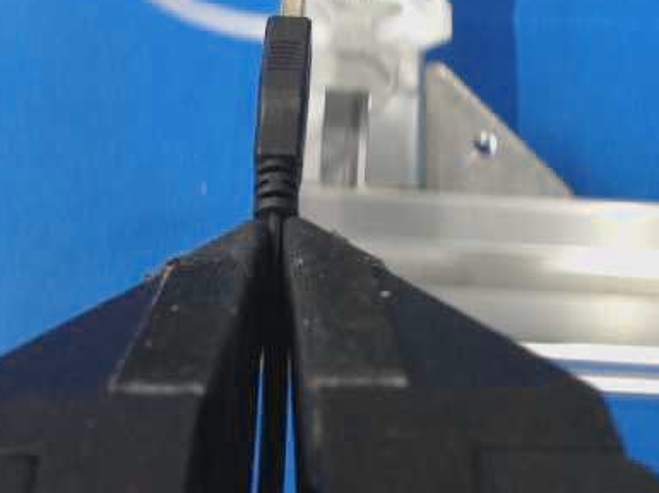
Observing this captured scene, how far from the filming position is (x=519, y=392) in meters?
0.084

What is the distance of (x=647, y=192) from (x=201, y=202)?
0.311ft

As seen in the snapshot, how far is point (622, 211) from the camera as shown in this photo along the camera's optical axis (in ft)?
0.677

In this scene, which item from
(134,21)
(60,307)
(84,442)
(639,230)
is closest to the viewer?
(84,442)

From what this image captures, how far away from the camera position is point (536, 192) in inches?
8.30

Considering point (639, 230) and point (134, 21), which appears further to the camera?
point (134, 21)

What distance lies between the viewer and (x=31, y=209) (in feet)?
0.774

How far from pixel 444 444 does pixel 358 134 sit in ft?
0.457

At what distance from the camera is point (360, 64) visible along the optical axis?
0.691ft

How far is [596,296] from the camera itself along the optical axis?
200 mm

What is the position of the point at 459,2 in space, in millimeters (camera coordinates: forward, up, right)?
(255, 56, 30)

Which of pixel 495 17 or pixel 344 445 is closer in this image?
pixel 344 445

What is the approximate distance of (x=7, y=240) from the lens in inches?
9.18

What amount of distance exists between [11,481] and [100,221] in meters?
0.169

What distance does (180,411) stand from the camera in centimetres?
7.9

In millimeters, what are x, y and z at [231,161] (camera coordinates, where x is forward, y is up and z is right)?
(240, 18, -21)

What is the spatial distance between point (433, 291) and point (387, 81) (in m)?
0.042
